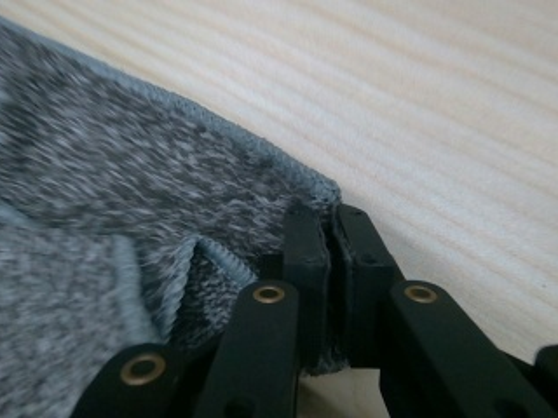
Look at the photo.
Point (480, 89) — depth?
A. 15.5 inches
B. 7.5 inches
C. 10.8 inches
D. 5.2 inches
D
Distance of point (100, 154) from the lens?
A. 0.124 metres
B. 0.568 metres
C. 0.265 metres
A
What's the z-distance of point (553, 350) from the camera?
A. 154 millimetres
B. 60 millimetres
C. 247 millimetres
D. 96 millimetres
B
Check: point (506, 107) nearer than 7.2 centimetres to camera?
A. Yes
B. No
B
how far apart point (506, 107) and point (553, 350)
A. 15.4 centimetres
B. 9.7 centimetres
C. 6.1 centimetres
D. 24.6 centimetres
B
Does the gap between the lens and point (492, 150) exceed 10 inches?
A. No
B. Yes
A
